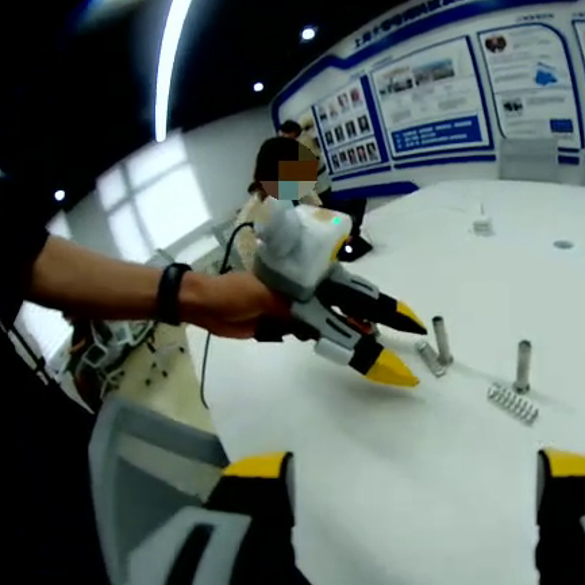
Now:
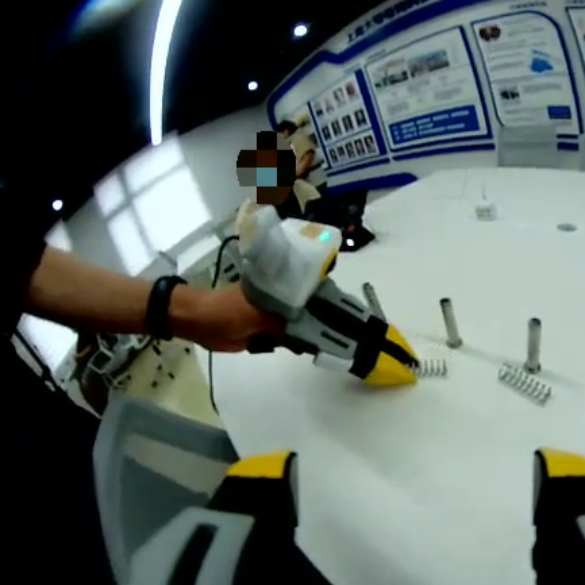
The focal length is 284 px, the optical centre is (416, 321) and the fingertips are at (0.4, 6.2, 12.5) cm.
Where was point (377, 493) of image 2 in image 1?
[373, 500]
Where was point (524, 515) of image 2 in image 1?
[525, 517]
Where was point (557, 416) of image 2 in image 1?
[544, 435]
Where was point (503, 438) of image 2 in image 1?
[494, 452]
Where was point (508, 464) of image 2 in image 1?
[499, 477]
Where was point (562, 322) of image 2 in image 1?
[553, 341]
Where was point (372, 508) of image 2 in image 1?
[366, 514]
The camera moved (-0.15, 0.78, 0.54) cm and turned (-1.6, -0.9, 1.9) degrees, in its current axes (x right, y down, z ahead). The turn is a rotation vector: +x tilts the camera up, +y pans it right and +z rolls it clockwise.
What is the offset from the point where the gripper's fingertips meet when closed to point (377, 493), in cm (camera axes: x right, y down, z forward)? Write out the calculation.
Same point in image 1: (373, 500)
Lens distortion: too large to triangulate
Depth by eye ≈ 19.3 cm
Right of the camera ≈ -3.1 cm
Down from the camera ≈ 13.6 cm
Offset = (right, down, depth) - fingertips = (-3.1, 13.6, 19.3) - (0.4, 6.2, 12.5) = (-3.5, 7.4, 6.8) cm
Is that point where the fingertips would close? no
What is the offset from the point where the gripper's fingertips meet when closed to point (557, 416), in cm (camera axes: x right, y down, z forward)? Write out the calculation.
Same point in image 1: (544, 435)
Lens distortion: too large to triangulate
Depth by eye ≈ 20.5 cm
Right of the camera ≈ 11.6 cm
Down from the camera ≈ 7.9 cm
Offset = (right, down, depth) - fingertips = (11.6, 7.9, 20.5) - (0.4, 6.2, 12.5) = (11.2, 1.7, 8.0) cm
Is that point where the fingertips would close? no
